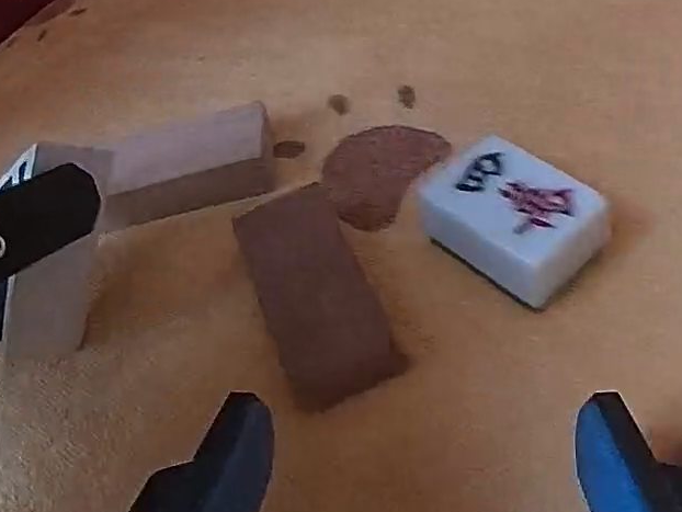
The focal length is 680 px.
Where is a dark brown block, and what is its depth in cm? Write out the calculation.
Pixel: (329, 331)
Edges: (266, 320), (362, 273)
Apparent size = √((362 - 266)² + (320 - 273)²) = 107 px
Real size ≈ 2.5 cm
Distance = focal length · real size / apparent size = 680 · 2.5 / 107 = 15.9 cm
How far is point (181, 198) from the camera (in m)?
0.198
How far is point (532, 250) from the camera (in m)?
0.151
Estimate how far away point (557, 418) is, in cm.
14.3
